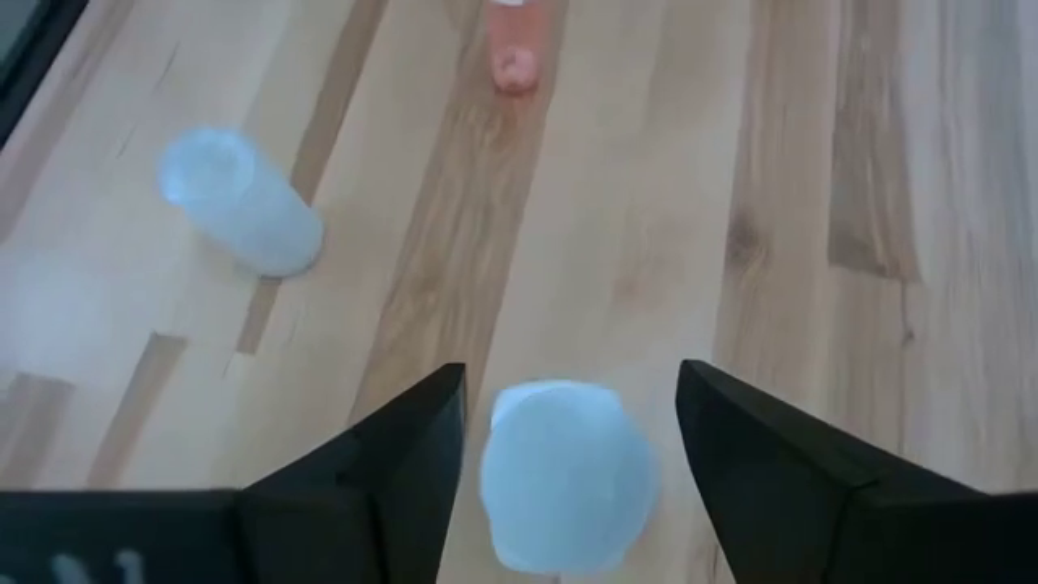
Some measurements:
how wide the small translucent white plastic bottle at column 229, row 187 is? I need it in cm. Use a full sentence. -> Edge to edge, the small translucent white plastic bottle at column 229, row 187 spans 3.2 centimetres.
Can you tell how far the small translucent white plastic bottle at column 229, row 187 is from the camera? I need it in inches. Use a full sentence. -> The camera is separated from the small translucent white plastic bottle at column 229, row 187 by 6.4 inches.
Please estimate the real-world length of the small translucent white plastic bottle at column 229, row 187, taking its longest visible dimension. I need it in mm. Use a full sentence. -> The length of the small translucent white plastic bottle at column 229, row 187 is about 65 millimetres.
